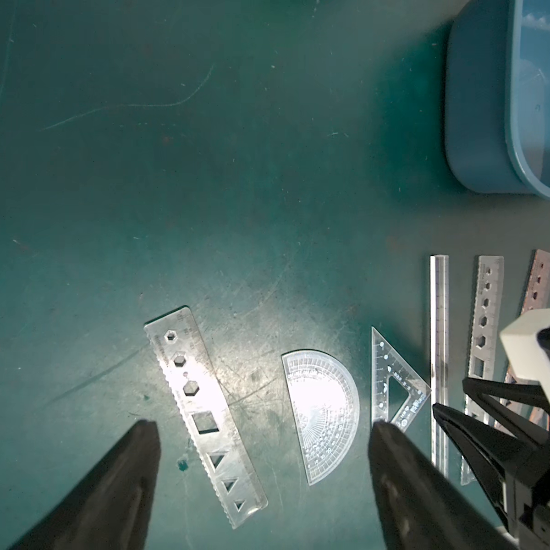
Please, the length of the wide stencil ruler at (173, 333) in centimeters? Tell me briefly. around 16.0 centimetres
2 centimetres of clearance, enough for the wide stencil ruler at (173, 333)? True or false? false
I'd like the distance from the camera to the wide stencil ruler at (173, 333). Report lengths in centimeters. Tell me briefly. Somewhere near 20.5 centimetres.
